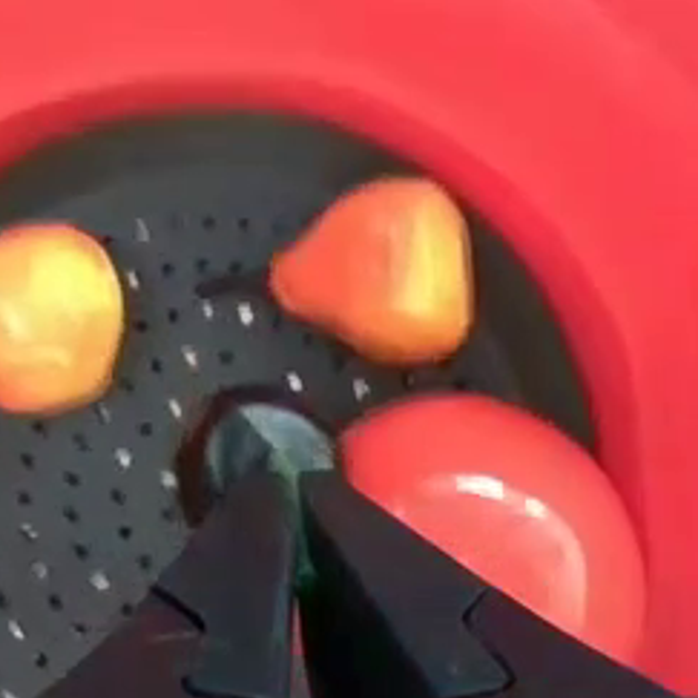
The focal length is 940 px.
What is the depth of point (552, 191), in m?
0.148
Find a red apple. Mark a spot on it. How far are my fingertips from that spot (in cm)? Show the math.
Where the fingertips would meet: pixel (312, 523), depth ≈ 10.9 cm
Red apple: pixel (492, 498), depth ≈ 13.2 cm
Ahead = object depth - fingertip depth = 13.2 - 10.9 = 2.3 cm
Right of the fingertips ≈ 2.8 cm
Down from the fingertips ≈ 0.0 cm
Distance = √(ahead² + right² + down²) = √(2.3² + 2.8² + 0.0²) = 3.6 cm
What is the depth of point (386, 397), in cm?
16.3
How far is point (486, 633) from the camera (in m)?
0.067
